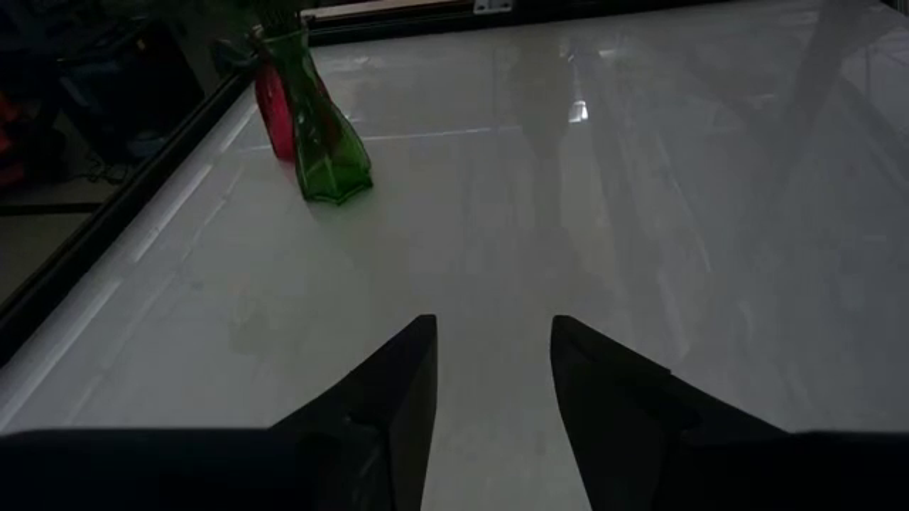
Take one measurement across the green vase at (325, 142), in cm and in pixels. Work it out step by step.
Actual size ≈ 12.5 cm
Endpoints: (293, 33), (343, 202)
Size in pixels = sqrt((343 - 293)^2 + (202 - 33)^2) = 176 px
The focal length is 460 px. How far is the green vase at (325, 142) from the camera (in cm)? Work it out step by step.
Distance from the camera = focal length * actual size / size in pixels = 460 * 12.5 / 176 = 32.7 cm
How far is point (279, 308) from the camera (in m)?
0.302
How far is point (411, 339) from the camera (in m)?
0.089
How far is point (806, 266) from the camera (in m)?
0.271
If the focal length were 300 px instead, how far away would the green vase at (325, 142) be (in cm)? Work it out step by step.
Distance from the camera = focal length * actual size / size in pixels = 300 * 12.5 / 176 = 21.3 cm
